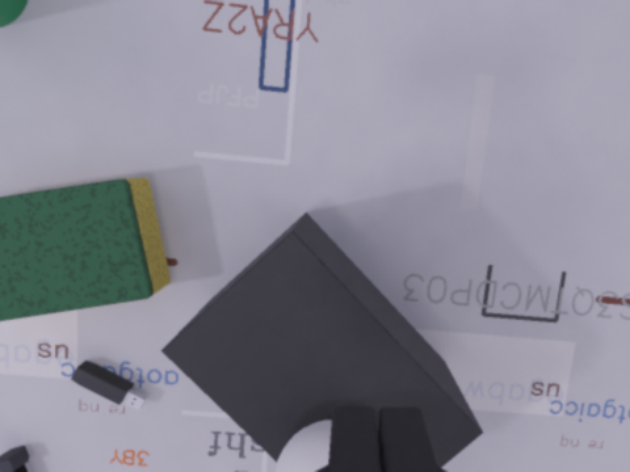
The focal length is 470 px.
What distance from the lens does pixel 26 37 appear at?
11.49 inches

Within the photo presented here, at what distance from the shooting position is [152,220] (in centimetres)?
29.4

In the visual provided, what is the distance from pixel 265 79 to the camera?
28.8 cm

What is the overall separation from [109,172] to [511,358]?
0.934 ft

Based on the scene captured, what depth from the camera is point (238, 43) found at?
0.285m

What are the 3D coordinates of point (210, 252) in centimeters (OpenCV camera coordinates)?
(-6.6, 1.0, 30.5)

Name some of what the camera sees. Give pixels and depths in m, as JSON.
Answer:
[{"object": "box", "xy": [315, 349], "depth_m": 0.220}, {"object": "sponge", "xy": [54, 249], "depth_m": 0.274}, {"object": "plug", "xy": [108, 384], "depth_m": 0.308}]

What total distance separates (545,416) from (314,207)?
8.37 inches

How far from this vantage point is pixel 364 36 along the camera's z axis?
0.281 metres

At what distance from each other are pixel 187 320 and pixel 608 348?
0.281 metres

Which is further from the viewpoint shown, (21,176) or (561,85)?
(21,176)

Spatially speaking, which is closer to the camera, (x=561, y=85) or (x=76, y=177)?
(x=561, y=85)

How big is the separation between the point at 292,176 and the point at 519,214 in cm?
14.7

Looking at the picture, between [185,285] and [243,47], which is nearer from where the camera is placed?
[243,47]

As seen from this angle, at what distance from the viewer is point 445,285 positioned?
30.0 cm

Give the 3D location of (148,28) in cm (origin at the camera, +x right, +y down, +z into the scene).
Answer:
(-9.7, -12.3, 28.7)

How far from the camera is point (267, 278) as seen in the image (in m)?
0.216

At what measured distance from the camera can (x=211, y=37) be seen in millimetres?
286
